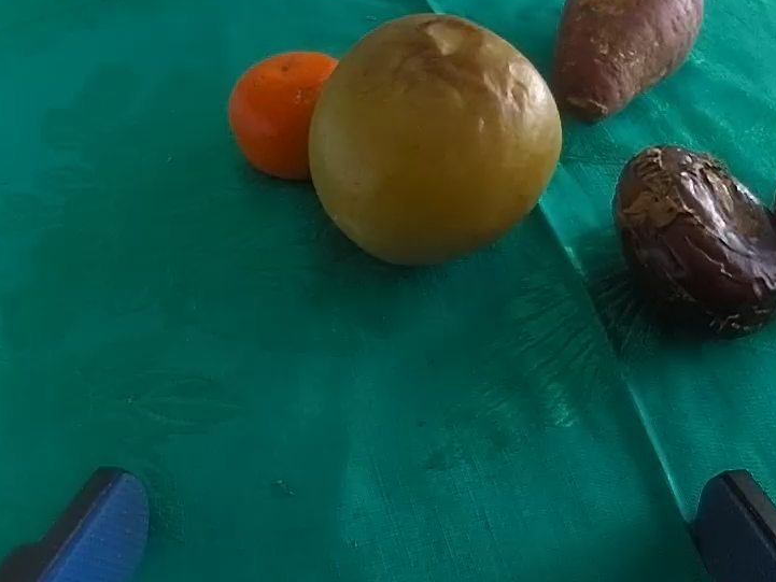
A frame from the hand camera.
Should someone behind the camera, looking the same way, grab the sweet potato with their left or right hand to avoid reaching across their body?
Right
In the camera image, the small tangerine seen at [273, 114] is present on which side of the large yellow-brown round fruit seen at [433, 136]: right or left?
Left
To slide the large yellow-brown round fruit seen at [433, 136] toward the sweet potato, which way do I push it, right or left, from the camera's view?
Right
Suppose the image is rotated so its right edge becomes the top edge. Would the dark wrinkled fruit seen at [702, 243] be above or below the small tangerine seen at [273, 114]?
Above
To move the dark wrinkled fruit seen at [702, 243] farther from the frame's centre, would a left or right pan of the camera help?
Left
